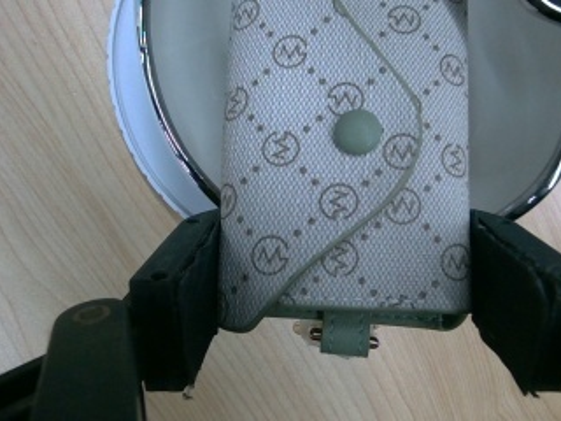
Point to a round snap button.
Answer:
(356, 132)

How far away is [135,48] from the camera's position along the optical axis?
0.158 metres

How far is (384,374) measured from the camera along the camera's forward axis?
0.208 meters

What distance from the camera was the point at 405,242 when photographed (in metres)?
0.081

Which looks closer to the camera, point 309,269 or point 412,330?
point 309,269

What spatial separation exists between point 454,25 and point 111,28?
0.133 meters

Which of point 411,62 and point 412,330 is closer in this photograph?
point 411,62

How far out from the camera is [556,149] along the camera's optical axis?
0.096m

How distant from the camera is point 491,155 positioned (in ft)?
0.365

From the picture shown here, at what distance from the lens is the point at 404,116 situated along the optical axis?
0.268ft

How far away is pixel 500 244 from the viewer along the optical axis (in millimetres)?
74

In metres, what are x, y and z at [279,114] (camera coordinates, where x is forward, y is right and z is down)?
(0.084, 0.000, -0.021)

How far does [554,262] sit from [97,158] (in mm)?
170

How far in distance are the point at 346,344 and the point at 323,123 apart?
0.166ft

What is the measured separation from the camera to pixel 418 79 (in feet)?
0.271

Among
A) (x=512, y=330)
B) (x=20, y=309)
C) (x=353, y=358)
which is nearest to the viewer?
(x=512, y=330)

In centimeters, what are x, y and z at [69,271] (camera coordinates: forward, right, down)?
(17.2, -9.1, 2.6)

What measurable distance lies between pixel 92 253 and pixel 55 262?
0.015 metres
